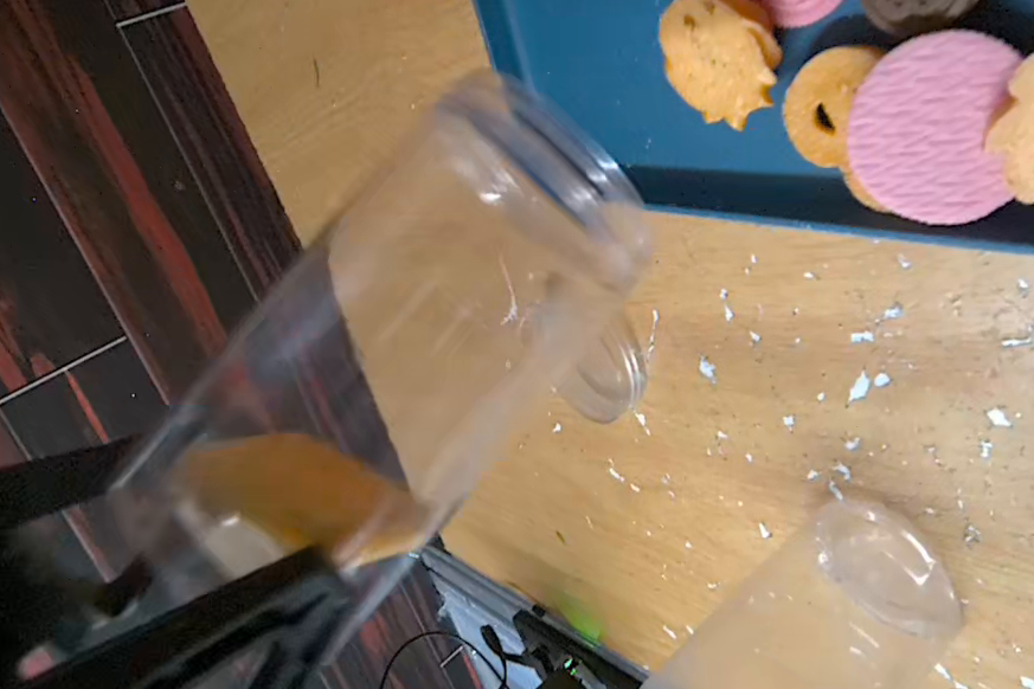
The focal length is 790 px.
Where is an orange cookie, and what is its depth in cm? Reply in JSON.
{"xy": [719, 49], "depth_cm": 23.2}
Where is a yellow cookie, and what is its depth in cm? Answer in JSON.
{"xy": [822, 89], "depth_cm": 22.2}
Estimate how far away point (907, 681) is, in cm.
27.3
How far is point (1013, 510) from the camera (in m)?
0.248
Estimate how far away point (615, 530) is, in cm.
47.7
